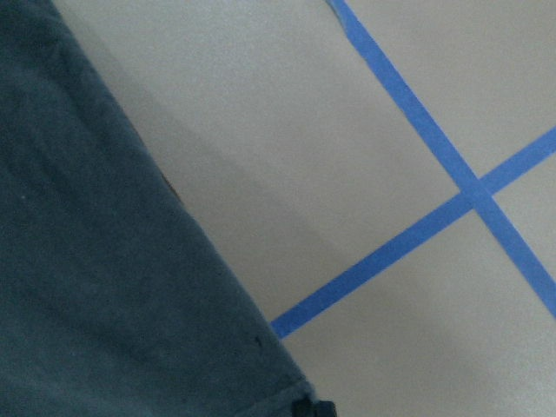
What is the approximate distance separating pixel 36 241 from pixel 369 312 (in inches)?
6.54

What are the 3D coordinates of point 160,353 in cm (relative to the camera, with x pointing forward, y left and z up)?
(18.2, 5.4, -6.6)

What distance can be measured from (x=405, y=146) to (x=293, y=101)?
0.199 feet

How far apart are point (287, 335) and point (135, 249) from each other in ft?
0.28

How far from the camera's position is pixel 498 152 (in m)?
0.20

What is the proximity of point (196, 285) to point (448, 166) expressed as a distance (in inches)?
5.29

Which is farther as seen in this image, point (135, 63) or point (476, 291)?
point (135, 63)

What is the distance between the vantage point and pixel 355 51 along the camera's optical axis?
0.670 feet

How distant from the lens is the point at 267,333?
0.581 feet

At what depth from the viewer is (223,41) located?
21.0 cm

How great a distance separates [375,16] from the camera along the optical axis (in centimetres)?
20.5

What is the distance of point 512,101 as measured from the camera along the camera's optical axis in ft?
0.65

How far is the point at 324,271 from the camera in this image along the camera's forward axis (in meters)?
0.20

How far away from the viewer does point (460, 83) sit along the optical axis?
199 millimetres

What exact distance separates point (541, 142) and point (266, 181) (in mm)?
136

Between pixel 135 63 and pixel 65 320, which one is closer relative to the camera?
pixel 65 320

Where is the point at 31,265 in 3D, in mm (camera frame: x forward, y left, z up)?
(195, 120, -28)

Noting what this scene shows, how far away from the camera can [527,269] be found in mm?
192

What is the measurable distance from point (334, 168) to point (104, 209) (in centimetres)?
11.5

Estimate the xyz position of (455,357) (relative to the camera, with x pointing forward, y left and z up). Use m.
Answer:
(0.192, -0.084, -0.072)
